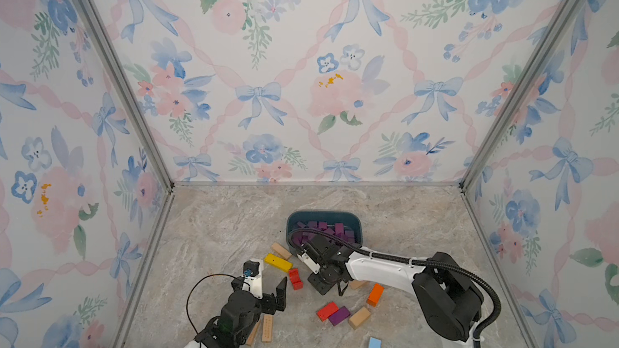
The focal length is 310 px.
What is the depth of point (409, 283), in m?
0.552
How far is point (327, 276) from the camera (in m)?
0.796
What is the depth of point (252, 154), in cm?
116.5
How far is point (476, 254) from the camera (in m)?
1.040
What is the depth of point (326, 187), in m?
1.223
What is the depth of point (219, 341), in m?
0.630
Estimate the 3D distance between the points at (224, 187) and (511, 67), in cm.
101.9
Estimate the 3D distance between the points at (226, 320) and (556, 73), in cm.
104.7
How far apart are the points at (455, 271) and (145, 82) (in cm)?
97.7
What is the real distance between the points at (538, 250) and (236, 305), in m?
0.861
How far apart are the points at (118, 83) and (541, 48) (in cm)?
118.9
